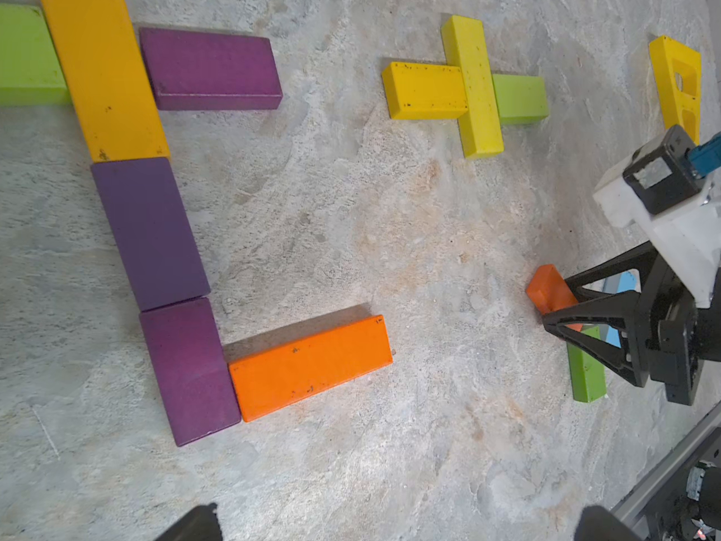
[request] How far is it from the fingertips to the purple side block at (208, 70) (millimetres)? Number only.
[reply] 196
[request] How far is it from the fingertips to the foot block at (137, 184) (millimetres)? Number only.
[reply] 163
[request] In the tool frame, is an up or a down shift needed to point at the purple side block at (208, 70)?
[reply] up
